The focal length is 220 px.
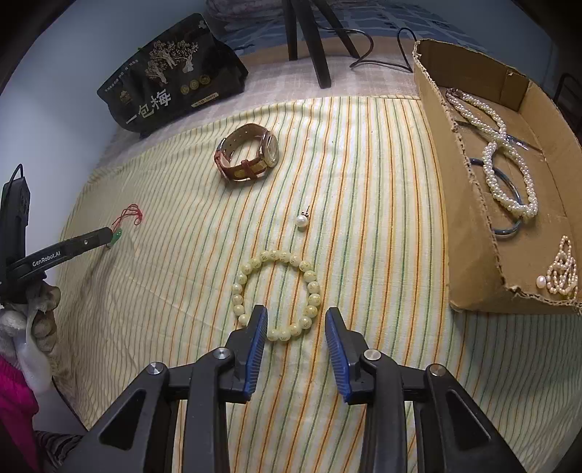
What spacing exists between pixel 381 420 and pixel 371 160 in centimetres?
16.7

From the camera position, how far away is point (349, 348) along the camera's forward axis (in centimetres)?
8.6

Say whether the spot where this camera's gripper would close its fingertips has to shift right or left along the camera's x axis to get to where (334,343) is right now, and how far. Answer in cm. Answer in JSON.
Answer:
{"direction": "right", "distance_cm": 1.8}

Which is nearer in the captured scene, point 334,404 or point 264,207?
point 334,404

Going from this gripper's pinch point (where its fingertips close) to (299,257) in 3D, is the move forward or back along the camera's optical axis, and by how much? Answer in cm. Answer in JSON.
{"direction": "forward", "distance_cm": 1.9}

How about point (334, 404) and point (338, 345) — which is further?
point (334, 404)

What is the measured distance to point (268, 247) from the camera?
15.6cm

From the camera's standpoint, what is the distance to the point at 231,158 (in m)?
0.20

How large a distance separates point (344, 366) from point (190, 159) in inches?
9.83

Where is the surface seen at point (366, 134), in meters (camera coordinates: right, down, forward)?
(0.064, -0.102, 0.167)

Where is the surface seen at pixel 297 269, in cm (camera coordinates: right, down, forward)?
(0.3, 1.1, 14.6)

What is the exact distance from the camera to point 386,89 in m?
0.19

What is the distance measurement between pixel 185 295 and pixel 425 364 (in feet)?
0.59

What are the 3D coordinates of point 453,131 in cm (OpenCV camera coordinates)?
(8.2, -6.2, 8.0)

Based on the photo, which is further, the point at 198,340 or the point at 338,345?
the point at 198,340

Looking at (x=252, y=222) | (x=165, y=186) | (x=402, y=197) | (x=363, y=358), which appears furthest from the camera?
(x=165, y=186)

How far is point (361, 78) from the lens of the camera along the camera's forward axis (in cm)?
20.6

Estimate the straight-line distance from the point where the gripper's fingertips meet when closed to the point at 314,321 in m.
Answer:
0.01

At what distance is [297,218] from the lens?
152 mm

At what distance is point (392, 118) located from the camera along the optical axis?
0.17m

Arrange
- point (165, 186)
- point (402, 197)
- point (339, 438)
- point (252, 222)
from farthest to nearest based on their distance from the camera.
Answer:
point (165, 186) → point (252, 222) → point (402, 197) → point (339, 438)

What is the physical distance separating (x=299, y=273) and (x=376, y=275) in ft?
0.16

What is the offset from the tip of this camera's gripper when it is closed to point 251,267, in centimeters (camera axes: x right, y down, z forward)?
(-2.9, -2.6, 2.4)

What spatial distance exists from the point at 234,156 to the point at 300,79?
6.15 inches

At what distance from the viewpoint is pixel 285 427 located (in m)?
0.11

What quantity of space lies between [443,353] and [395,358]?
0.106 feet

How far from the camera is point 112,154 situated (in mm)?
346
